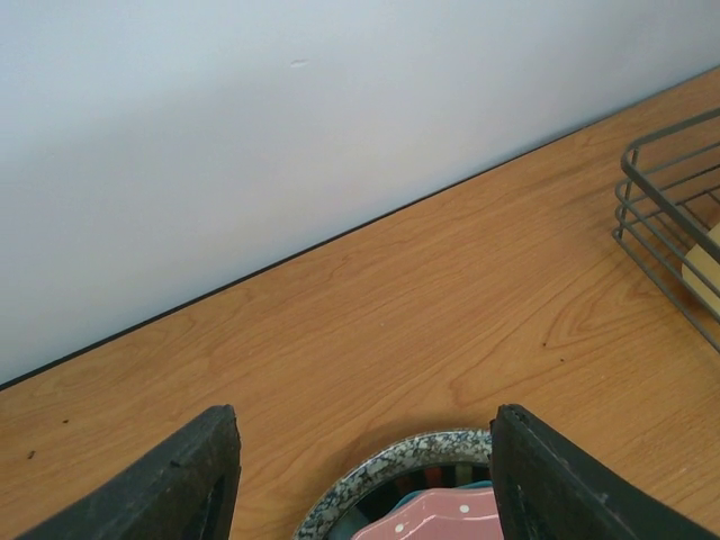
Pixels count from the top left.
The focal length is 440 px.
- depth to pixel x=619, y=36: 17.4 in.
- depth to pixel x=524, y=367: 14.5 in.
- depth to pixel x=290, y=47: 12.0 in.
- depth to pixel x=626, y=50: 18.1 in.
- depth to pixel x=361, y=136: 15.5 in.
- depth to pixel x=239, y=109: 12.7 in.
